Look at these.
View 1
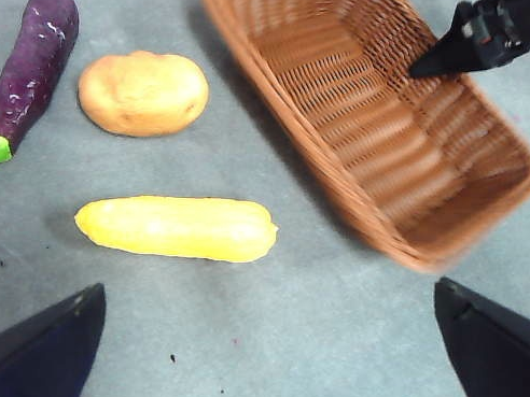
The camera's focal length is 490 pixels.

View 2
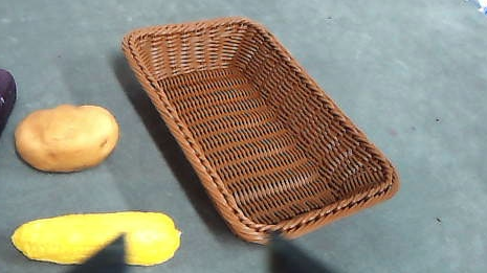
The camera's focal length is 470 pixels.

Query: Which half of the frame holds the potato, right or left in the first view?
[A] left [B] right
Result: A
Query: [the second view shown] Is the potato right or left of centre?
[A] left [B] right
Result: A
